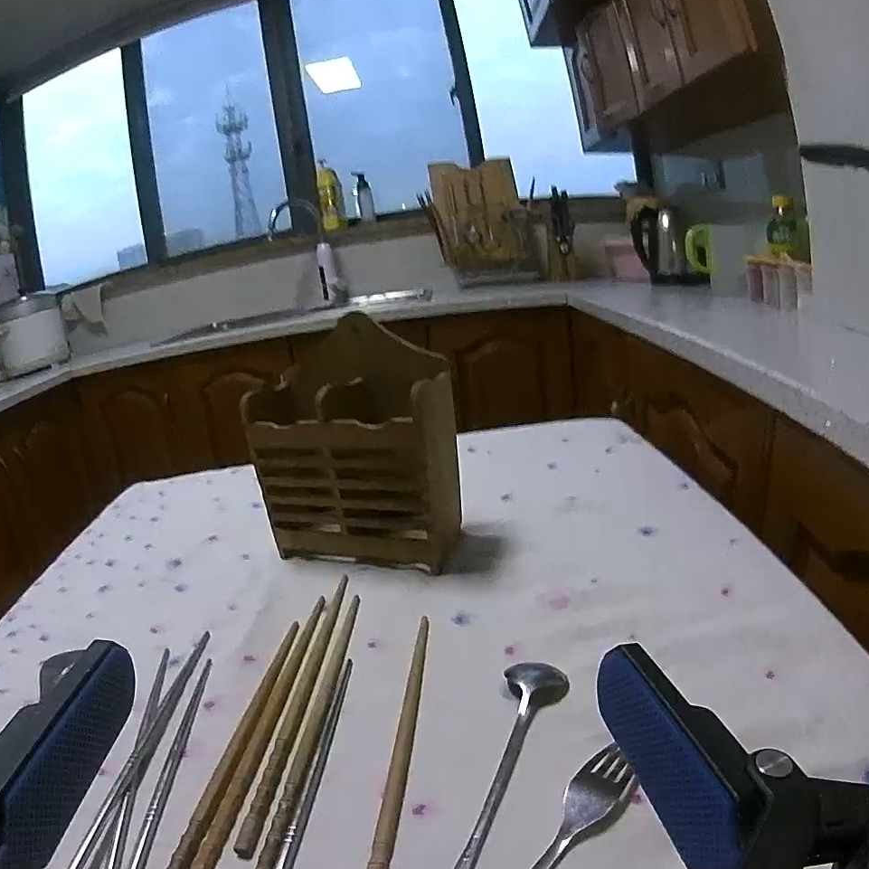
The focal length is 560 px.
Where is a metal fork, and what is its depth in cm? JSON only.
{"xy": [600, 788], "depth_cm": 19.7}
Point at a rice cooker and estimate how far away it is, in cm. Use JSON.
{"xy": [33, 330], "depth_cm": 162.2}
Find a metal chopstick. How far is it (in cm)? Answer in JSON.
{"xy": [137, 865], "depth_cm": 19.2}
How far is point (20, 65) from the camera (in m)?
1.57
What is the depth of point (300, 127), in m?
1.75
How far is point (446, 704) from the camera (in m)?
0.27
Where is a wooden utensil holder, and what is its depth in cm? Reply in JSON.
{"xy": [354, 437], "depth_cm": 37.6}
